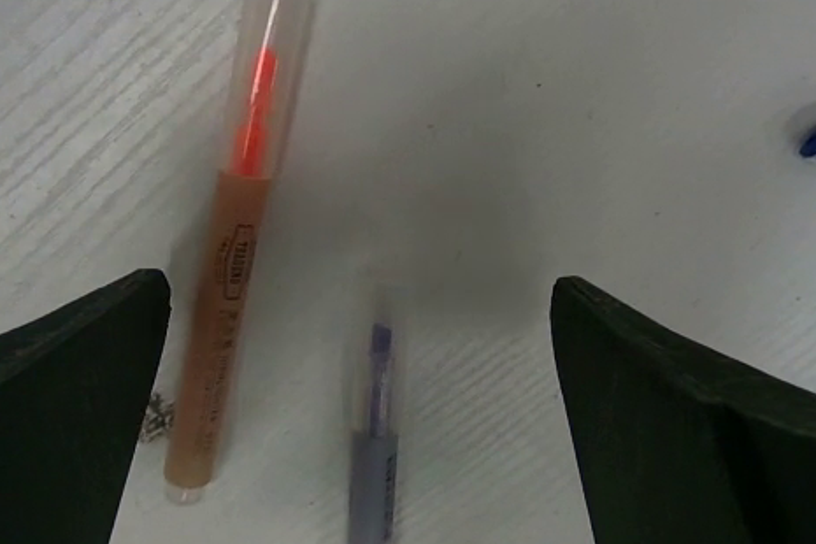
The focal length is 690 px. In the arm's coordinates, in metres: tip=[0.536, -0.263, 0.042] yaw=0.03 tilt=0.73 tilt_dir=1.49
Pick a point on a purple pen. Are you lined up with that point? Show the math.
Purple pen: at (374, 481)
Where the gripper would land if lowered straight down: (354, 278)
Offset right in the picture ≈ 0.004 m
Offset up in the picture ≈ -0.050 m
Picture right, in the arm's axes = (cos(yaw), sin(yaw)) = (cos(0.03), sin(0.03)) = (1.000, 0.030)
Picture up, in the arm's axes = (-sin(yaw), cos(yaw)) = (-0.030, 1.000)
Move = offset right × picture right + offset up × picture up = 0.004 × (1.000, 0.030) + (-0.050) × (-0.030, 1.000) = (0.005, -0.050) m
Target = tip + move = (0.536, -0.263) + (0.005, -0.050) = (0.541, -0.313) m
Distance to move = √(0.005² + (-0.050)²) = 0.050 m
Lined up (within 0.02 m)? 0.050 ≥ 0.02, so no
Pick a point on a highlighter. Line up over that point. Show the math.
Highlighter: at (234, 304)
Where the gripper would land if lowered straight down: (354, 278)
Offset right in the picture ≈ -0.026 m
Offset up in the picture ≈ -0.004 m
Picture right, in the arm's axes = (cos(yaw), sin(yaw)) = (cos(0.03), sin(0.03)) = (1.000, 0.030)
Picture up, in the arm's axes = (-sin(yaw), cos(yaw)) = (-0.030, 1.000)
Move = offset right × picture right + offset up × picture up = -0.026 × (1.000, 0.030) + (-0.004) × (-0.030, 1.000) = (-0.026, -0.005) m
Target = tip + move = (0.536, -0.263) + (-0.026, -0.005) = (0.510, -0.268) m
Distance to move = √((-0.026)² + (-0.005)²) = 0.026 m
Lined up before the move (within 0.02 m)? 0.026 ≥ 0.02, so no
